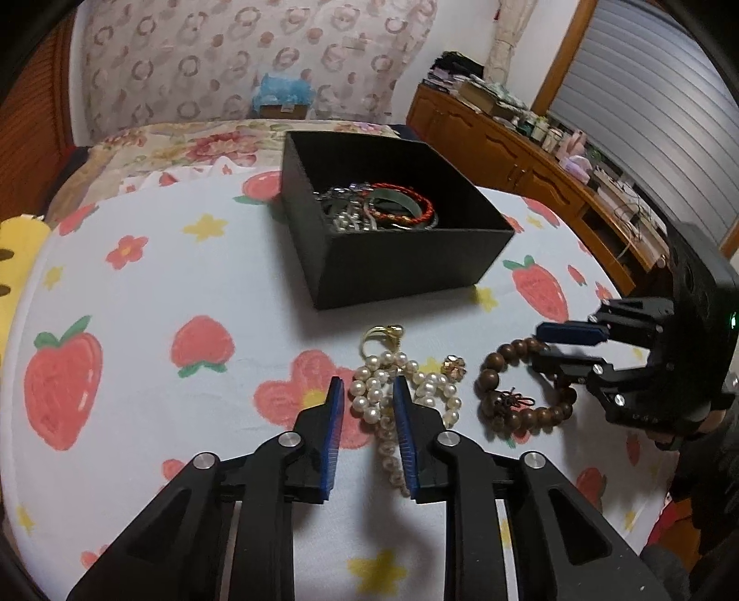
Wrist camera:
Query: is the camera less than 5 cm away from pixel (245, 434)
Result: no
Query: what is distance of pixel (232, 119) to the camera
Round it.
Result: 140 cm
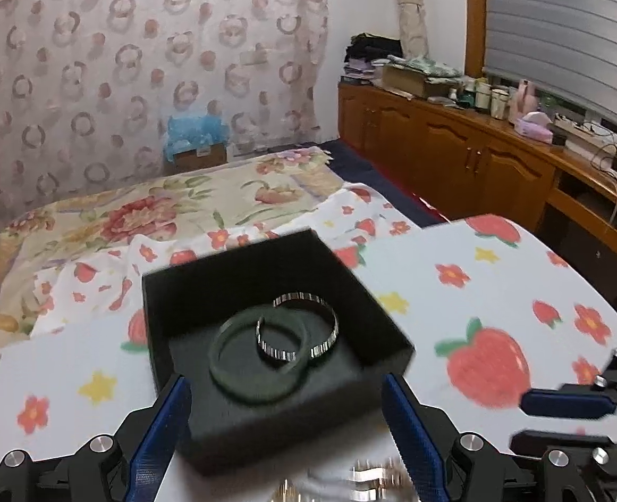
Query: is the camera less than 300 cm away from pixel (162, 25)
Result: yes
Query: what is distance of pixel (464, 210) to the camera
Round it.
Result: 142 cm
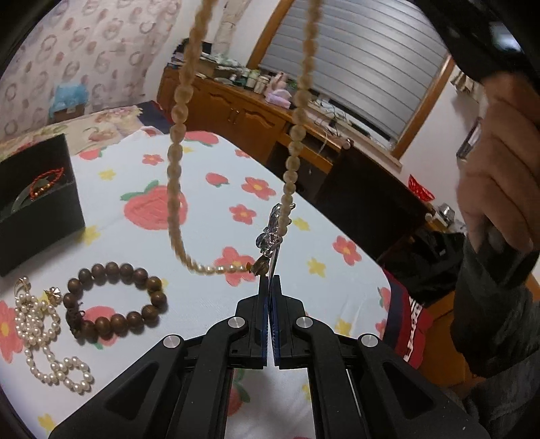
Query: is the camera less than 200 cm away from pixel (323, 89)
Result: yes
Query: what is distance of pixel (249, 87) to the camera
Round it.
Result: 142 cm
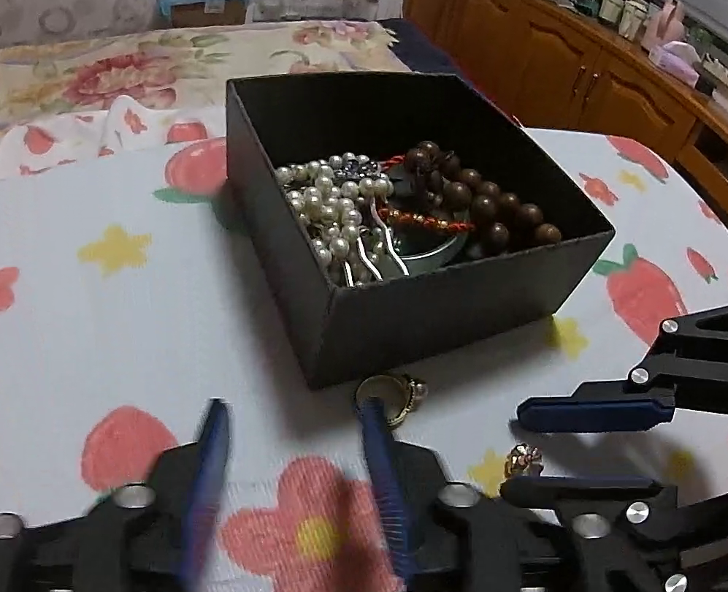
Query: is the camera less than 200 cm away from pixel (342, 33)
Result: yes
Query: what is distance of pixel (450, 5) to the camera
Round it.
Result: 166 cm
